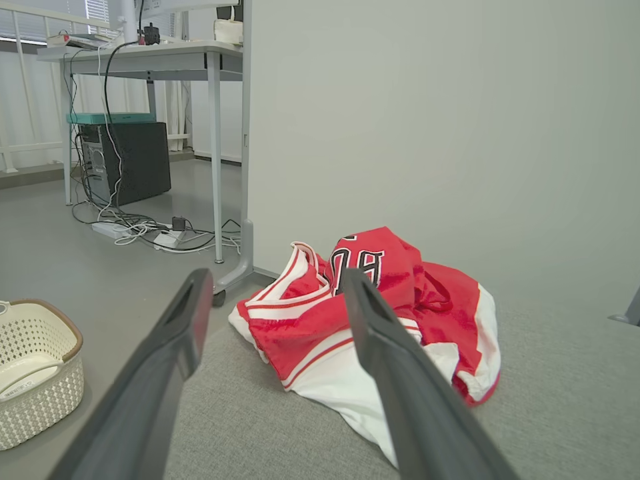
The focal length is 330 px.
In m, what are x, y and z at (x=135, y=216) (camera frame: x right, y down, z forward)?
(-0.964, -0.125, 1.606)

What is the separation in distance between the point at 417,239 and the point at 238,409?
675 mm

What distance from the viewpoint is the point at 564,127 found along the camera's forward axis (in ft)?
2.178

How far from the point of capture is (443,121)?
0.743m

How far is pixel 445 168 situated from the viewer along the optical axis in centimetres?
76.7

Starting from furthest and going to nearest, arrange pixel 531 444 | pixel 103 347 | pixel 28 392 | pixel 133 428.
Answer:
pixel 103 347 > pixel 28 392 > pixel 531 444 > pixel 133 428

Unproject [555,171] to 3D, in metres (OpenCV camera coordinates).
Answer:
(0.465, -0.135, 0.688)

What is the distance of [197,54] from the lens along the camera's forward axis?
1.041 metres

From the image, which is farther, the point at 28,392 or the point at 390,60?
the point at 390,60

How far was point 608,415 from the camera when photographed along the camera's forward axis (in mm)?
271

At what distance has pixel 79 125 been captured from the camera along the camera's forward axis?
4.800 ft

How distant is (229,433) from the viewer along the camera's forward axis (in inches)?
8.69

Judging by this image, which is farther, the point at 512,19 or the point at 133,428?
the point at 512,19

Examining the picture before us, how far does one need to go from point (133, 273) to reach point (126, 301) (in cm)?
20.0

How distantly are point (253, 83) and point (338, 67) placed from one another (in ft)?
0.816

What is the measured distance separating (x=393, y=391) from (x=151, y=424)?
50 mm

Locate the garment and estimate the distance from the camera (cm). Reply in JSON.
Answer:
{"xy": [325, 327], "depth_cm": 27.2}

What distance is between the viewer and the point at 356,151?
0.837 m
